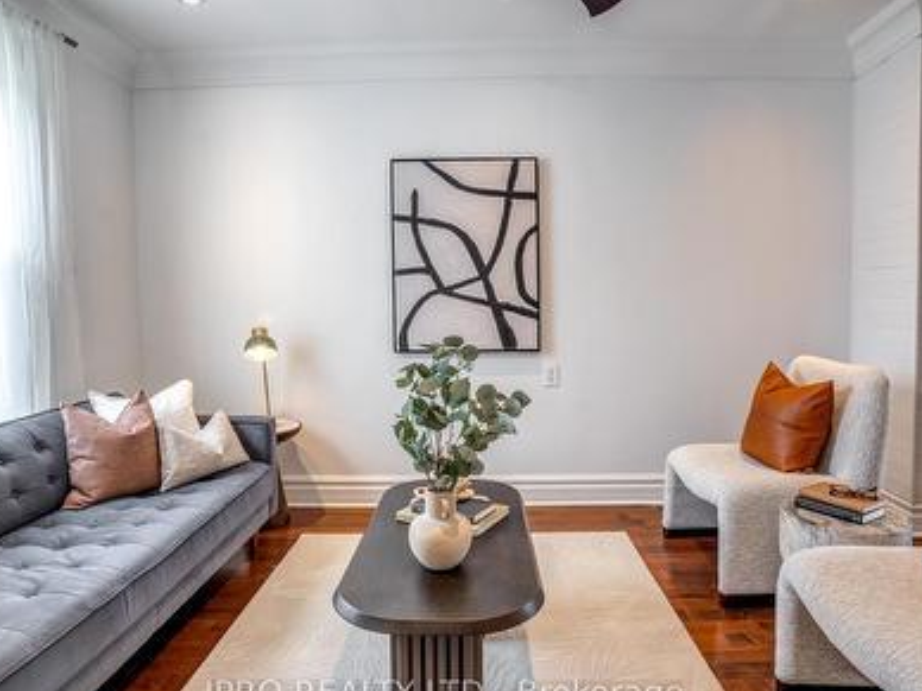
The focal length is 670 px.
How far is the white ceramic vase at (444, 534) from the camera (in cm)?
181.2
